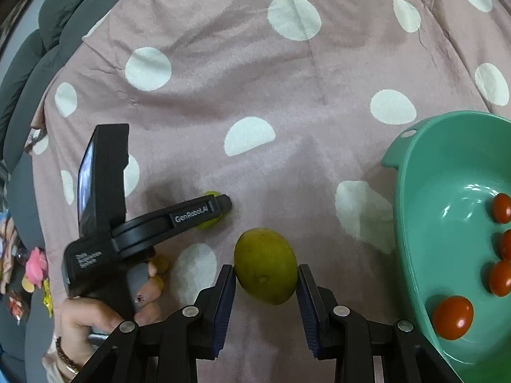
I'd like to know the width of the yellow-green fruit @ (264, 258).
~1.3 inches
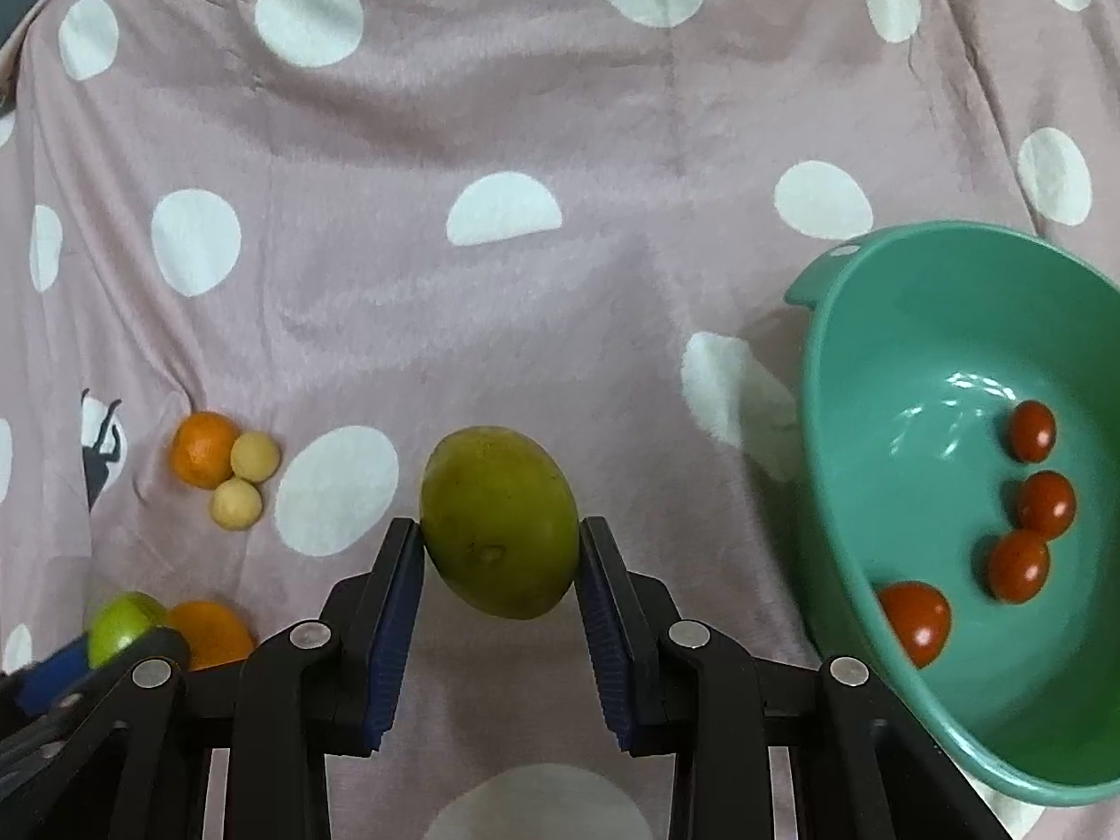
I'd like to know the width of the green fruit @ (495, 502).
~1.3 inches
